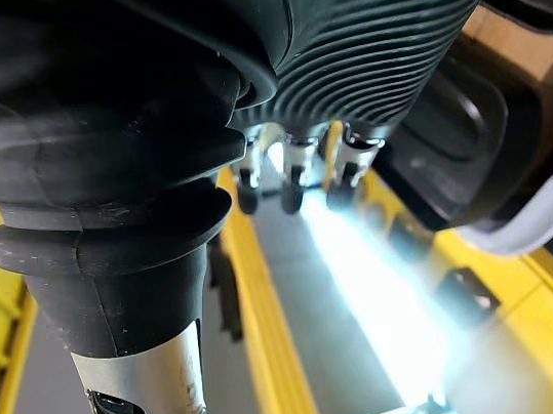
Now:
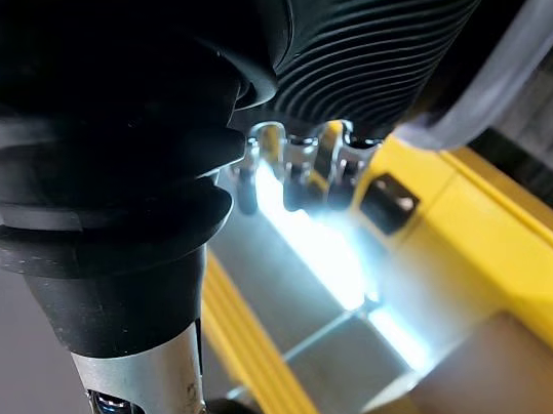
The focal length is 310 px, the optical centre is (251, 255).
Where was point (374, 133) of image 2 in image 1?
on the gripper
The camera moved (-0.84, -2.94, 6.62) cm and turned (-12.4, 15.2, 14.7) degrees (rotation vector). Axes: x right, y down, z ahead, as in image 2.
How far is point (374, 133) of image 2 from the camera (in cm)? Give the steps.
In image 1: it moves with the camera, so can't triangulate
Depth ≈ 12.1 cm
